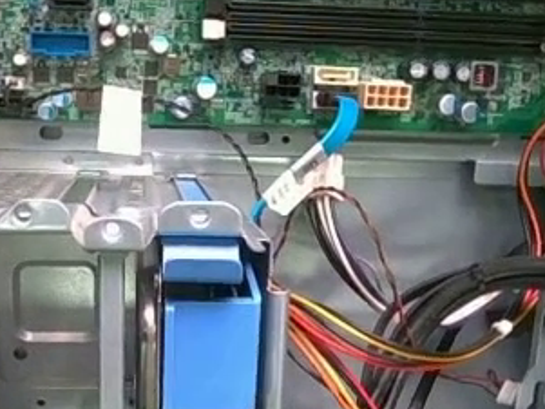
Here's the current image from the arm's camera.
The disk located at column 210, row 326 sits 15.3 cm from the camera.
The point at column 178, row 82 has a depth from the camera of 28.2 cm.
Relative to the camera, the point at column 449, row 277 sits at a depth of 27.7 cm.
